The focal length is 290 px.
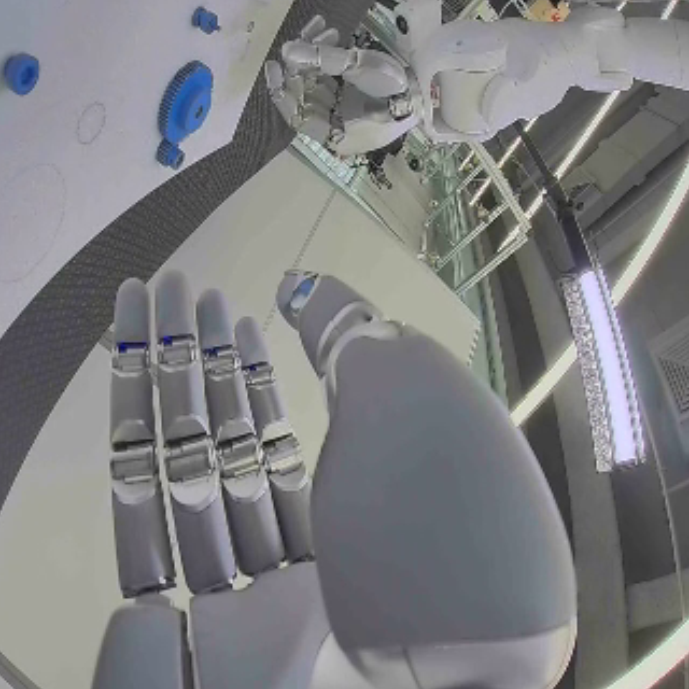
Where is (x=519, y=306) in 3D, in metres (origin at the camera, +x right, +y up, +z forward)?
(1.815, 0.350, 2.726)

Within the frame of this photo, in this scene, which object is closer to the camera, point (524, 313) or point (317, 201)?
point (317, 201)

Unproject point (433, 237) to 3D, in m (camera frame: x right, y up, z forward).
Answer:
(1.001, 0.975, 3.157)

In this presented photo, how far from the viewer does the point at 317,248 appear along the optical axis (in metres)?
1.306

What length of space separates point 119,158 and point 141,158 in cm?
3.2

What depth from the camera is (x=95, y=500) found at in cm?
63.7

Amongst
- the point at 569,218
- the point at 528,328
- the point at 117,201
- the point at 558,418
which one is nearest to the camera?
the point at 117,201

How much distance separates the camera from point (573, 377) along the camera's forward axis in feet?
6.153

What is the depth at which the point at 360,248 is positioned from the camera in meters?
1.308

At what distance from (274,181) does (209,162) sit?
0.945 metres

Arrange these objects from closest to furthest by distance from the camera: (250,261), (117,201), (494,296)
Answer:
(117,201) < (250,261) < (494,296)

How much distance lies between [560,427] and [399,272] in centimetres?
174.3

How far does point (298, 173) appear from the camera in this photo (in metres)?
1.257

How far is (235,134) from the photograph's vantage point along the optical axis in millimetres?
377

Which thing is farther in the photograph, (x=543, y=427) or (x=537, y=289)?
(x=537, y=289)

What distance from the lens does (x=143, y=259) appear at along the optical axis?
0.322 meters

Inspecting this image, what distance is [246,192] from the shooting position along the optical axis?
1.144 m

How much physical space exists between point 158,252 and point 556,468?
8.091 ft

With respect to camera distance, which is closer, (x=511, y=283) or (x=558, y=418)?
(x=558, y=418)

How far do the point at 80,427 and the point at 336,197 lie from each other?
4.034ft

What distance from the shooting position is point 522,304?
2.716 meters

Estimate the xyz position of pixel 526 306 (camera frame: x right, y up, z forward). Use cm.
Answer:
(185.4, 34.7, 266.2)

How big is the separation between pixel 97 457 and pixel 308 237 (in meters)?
1.086
